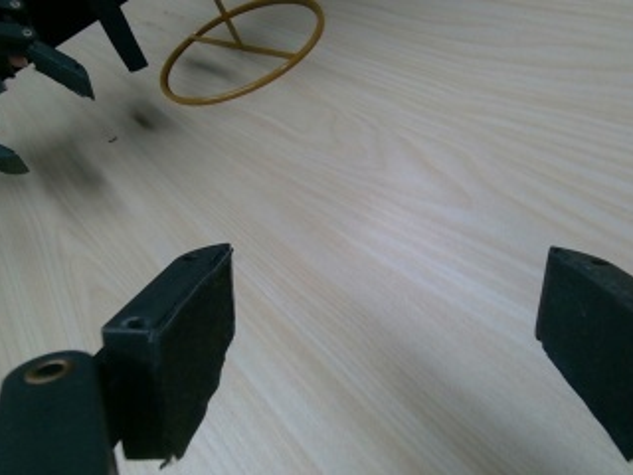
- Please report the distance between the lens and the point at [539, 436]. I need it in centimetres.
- Roughly 14 cm.
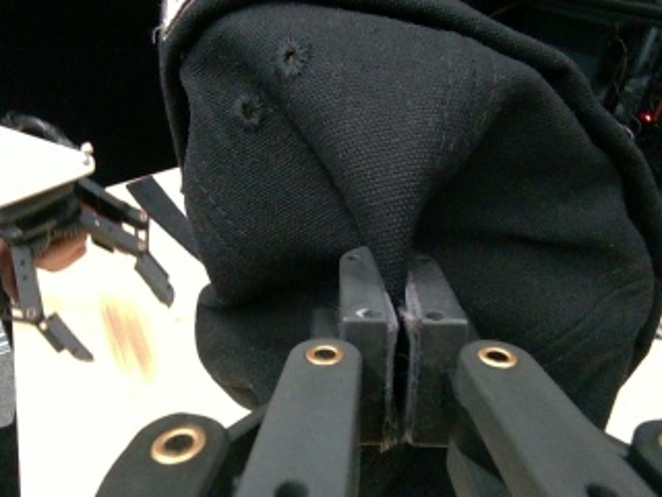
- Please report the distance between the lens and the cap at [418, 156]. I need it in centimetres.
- Roughly 9 cm.
